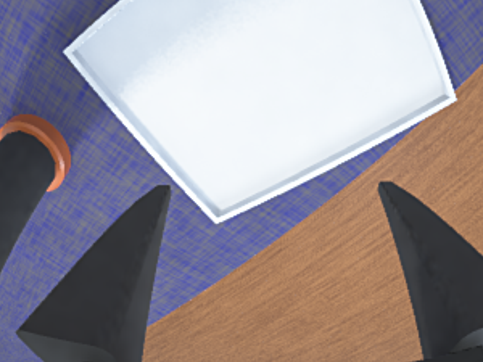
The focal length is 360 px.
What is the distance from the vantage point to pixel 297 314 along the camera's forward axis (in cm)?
205.4

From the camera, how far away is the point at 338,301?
1.97 meters

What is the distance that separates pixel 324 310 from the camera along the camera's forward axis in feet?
6.67

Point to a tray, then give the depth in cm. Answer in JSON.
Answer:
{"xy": [269, 47], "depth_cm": 27.4}

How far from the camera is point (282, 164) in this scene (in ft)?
1.13

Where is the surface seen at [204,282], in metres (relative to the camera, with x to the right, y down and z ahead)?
(-0.051, 0.138, 0.470)

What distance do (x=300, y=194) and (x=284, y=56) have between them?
0.15 m

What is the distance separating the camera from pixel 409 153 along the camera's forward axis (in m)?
1.33

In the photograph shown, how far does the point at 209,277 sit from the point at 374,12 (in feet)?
1.21

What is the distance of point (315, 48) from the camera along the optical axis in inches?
10.75

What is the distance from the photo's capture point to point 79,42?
0.26 metres

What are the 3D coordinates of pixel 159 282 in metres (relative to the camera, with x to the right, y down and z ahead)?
(-0.112, 0.143, 0.476)

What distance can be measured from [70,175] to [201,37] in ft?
0.71

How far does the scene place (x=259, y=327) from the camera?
84.96 inches
